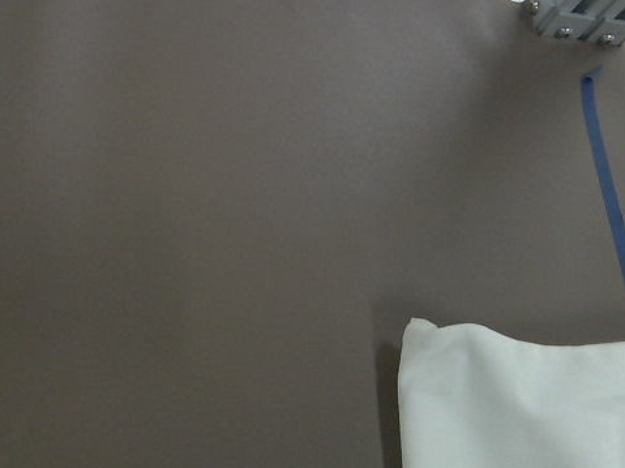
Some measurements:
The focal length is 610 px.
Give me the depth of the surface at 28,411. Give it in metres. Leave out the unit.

0.254

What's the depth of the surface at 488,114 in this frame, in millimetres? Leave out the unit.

378

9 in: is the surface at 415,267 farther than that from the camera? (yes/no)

Yes.

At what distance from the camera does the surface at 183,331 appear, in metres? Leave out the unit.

0.283

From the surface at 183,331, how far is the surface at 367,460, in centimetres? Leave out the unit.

10.3

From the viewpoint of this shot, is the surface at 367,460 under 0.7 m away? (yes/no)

Yes.

